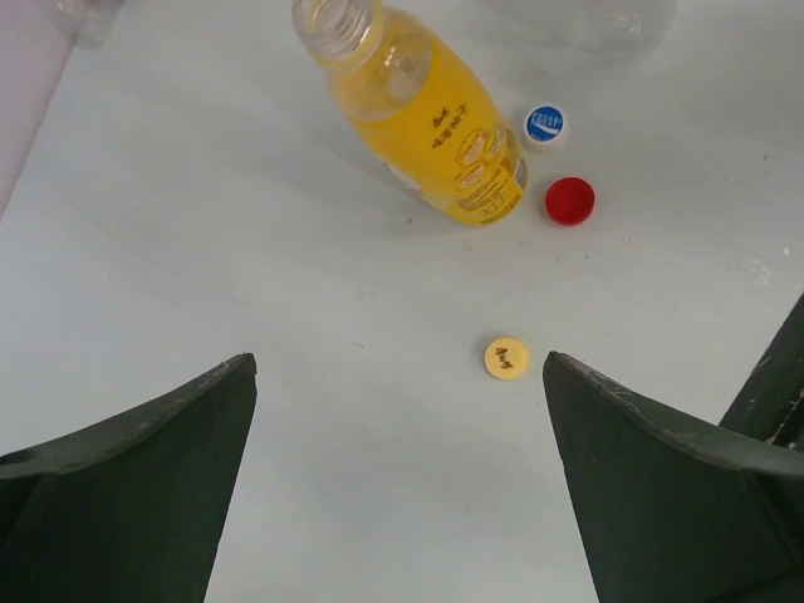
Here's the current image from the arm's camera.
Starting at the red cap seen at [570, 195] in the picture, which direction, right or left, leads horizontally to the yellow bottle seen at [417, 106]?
left
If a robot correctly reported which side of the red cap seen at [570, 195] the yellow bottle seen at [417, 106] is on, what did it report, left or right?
left
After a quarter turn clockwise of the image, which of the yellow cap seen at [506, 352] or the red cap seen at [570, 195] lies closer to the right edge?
the red cap
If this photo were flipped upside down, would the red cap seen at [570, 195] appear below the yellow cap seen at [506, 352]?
yes
